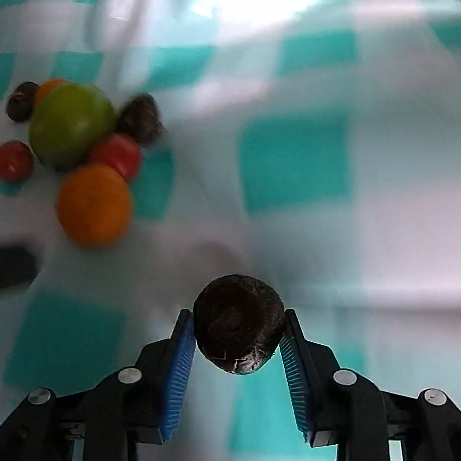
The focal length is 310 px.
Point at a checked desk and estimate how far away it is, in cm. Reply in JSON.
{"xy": [384, 223], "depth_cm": 9.3}
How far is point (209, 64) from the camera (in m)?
0.201
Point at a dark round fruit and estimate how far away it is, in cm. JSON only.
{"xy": [238, 331], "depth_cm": 10.5}
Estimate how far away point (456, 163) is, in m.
0.077
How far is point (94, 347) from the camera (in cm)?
12.3
